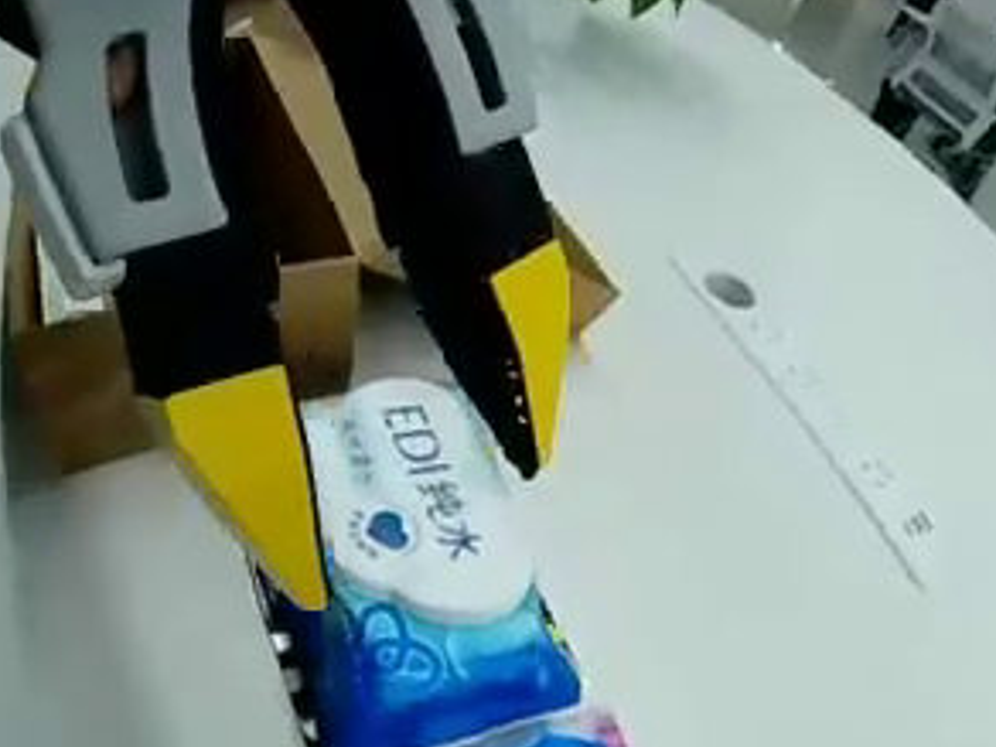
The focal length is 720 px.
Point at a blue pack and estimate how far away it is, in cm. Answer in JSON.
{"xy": [434, 649], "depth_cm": 23.4}
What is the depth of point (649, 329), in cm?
45.4
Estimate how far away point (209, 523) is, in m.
0.300
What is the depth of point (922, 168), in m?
0.858
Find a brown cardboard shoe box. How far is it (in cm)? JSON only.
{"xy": [318, 223], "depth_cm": 32.8}
